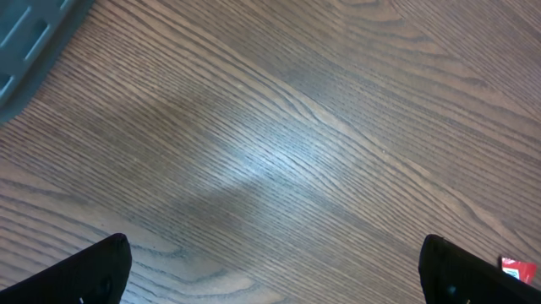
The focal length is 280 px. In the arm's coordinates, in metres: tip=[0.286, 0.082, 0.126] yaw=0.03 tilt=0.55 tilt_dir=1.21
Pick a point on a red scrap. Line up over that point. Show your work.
Red scrap: pixel (516, 269)
Going straight down, the gripper lands at: (233, 201)
Error right in the picture ≈ 0.302 m
Error up in the picture ≈ -0.078 m
Picture right, in the arm's axes = (cos(yaw), sin(yaw)) = (cos(0.03), sin(0.03)) = (1.000, 0.030)
Picture up, in the arm's axes = (-sin(yaw), cos(yaw)) = (-0.030, 1.000)
Move = error right * picture right + error up * picture up = 0.302 * (1.000, 0.030) + (-0.078) * (-0.030, 1.000) = (0.304, -0.069) m
Target = tip + move = (0.286, 0.082) + (0.304, -0.069) = (0.590, 0.013) m
Length of the move = sqrt(0.304^2 + (-0.069)^2) = 0.312 m
Lined up before moving (within 0.02 m)? 0.312 >= 0.02, so no
